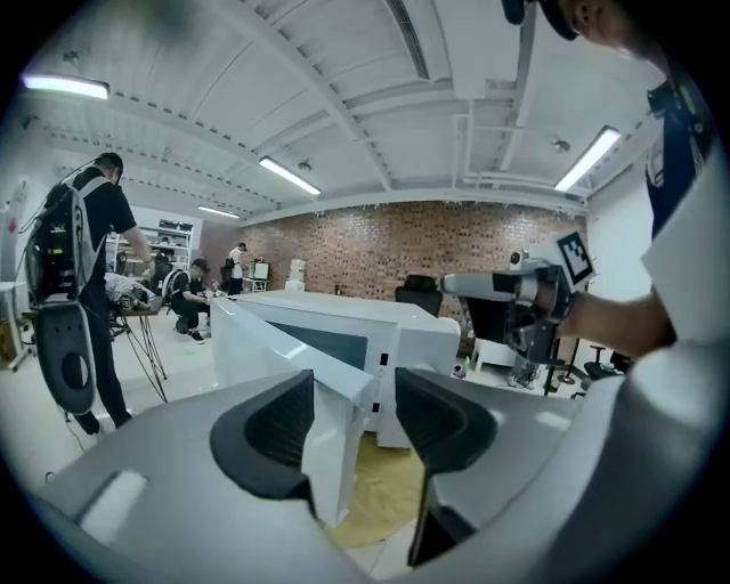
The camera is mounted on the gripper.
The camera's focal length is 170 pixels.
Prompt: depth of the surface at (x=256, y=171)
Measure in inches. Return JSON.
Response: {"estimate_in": 103.7}

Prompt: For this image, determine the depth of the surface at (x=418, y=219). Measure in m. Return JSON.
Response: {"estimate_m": 2.688}

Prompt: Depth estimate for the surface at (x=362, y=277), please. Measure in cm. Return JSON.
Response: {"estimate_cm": 312.7}

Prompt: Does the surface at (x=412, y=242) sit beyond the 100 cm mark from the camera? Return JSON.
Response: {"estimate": true}

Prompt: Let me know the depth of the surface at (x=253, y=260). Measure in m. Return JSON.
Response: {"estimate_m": 4.428}

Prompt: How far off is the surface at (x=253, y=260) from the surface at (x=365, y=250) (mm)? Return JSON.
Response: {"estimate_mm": 3393}

